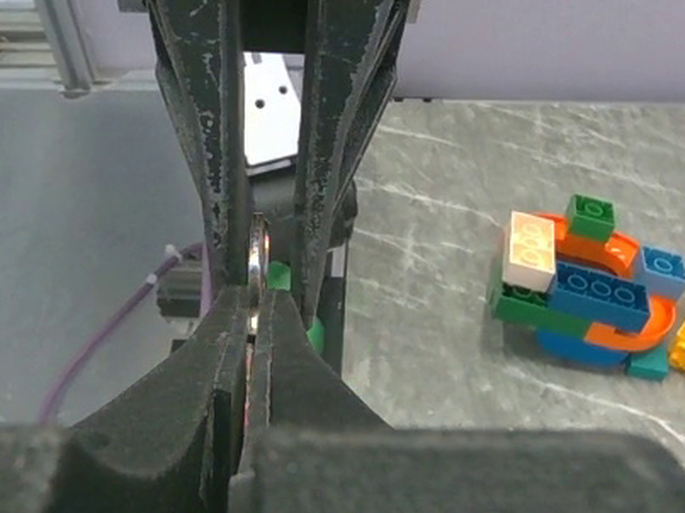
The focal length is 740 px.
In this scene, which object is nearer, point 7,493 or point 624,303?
point 7,493

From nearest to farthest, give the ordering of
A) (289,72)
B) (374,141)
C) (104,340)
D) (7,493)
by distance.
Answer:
(7,493) → (289,72) → (104,340) → (374,141)

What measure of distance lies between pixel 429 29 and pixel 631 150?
22.3 centimetres

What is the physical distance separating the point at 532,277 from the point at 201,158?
41.4 centimetres

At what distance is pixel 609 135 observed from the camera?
0.71m

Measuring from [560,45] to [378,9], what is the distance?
0.66 meters

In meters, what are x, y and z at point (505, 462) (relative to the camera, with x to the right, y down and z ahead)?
(0.007, 0.009, 0.034)

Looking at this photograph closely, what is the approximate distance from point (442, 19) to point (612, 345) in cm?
36.2

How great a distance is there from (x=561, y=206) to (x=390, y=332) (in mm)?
202

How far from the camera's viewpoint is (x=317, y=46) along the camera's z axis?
5.49 inches

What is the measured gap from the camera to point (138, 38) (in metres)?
0.74

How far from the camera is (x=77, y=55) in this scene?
73.5 cm

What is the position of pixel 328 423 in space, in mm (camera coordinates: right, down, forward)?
(-2, 18, 81)

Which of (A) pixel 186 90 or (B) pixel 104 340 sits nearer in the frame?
(A) pixel 186 90

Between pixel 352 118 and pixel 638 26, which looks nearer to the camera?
pixel 352 118

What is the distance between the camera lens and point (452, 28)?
0.73 m

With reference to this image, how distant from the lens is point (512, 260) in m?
0.53

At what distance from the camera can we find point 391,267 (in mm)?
612

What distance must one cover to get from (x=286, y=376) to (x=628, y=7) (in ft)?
2.35

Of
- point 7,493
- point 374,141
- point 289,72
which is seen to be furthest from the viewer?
point 374,141

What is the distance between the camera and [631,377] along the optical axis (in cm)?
54.7

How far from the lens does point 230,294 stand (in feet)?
0.44

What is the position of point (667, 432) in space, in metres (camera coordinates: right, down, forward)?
(0.217, 0.117, 0.520)
